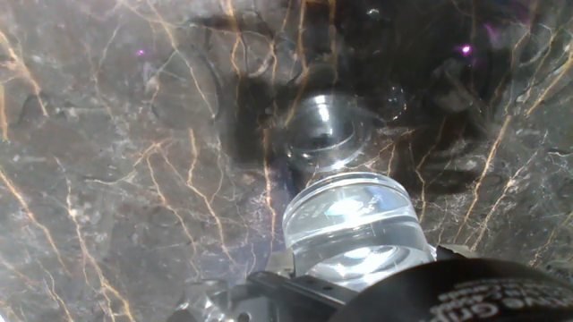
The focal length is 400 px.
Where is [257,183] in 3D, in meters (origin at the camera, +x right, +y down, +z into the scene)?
(-0.022, 0.013, 0.258)

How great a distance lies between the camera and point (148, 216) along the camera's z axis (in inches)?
10.47

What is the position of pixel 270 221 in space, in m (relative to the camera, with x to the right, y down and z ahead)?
(-0.015, 0.041, 0.285)

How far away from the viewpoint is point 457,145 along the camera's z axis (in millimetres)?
257

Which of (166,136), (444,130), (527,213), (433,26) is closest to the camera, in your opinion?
(433,26)

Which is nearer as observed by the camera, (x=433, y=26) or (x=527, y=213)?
(x=433, y=26)

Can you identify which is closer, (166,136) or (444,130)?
(166,136)

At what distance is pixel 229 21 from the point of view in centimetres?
18.6

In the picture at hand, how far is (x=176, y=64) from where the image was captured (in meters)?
0.197

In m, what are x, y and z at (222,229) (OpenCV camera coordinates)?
(-0.049, 0.046, 0.284)

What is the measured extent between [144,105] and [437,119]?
165 mm

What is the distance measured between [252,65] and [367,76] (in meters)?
0.061

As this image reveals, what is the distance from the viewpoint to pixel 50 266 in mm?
288

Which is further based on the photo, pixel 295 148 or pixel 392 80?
pixel 295 148

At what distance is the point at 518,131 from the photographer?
10.08 inches

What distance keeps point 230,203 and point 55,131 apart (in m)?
0.108

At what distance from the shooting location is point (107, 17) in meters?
0.178

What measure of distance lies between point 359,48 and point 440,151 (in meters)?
0.097

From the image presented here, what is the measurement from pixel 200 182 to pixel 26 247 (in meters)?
0.130

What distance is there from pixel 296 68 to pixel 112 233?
0.169 metres

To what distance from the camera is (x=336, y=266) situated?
17.5 cm

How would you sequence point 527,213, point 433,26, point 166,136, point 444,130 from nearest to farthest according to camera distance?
point 433,26 → point 166,136 → point 444,130 → point 527,213

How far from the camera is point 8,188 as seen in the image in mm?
235
